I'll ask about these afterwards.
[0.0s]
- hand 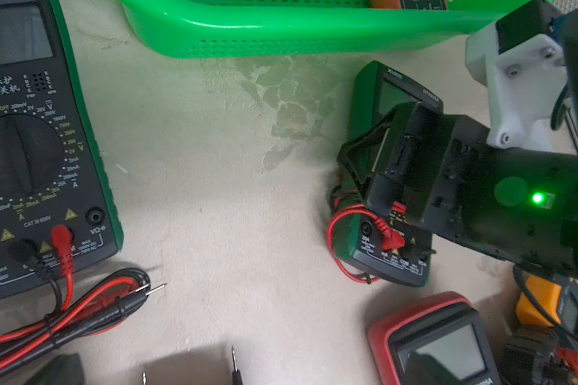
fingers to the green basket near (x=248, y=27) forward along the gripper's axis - 12.2 cm.
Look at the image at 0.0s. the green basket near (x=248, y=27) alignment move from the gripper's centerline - 0.2 cm to the right, 7.5 cm up.
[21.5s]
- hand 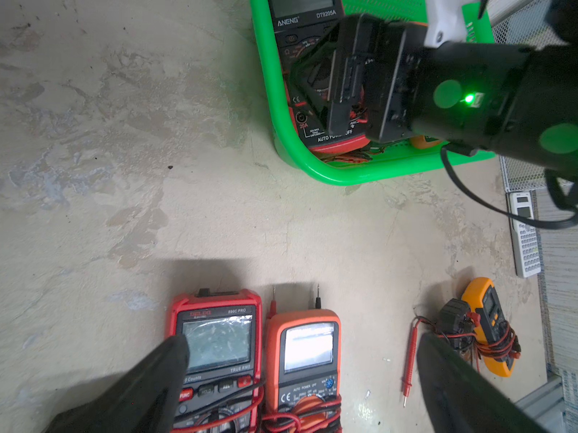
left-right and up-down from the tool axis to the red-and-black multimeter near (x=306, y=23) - 0.2 cm to the right, 13.2 cm up.
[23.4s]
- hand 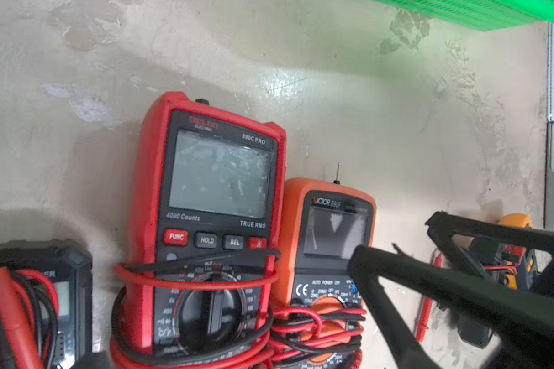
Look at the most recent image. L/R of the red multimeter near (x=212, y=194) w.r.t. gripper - Left.
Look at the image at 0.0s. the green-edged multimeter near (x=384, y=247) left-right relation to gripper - Right.
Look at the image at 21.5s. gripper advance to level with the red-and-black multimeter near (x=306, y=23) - 21.6 cm.
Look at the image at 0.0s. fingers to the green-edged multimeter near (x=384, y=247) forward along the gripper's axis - 13.0 cm.
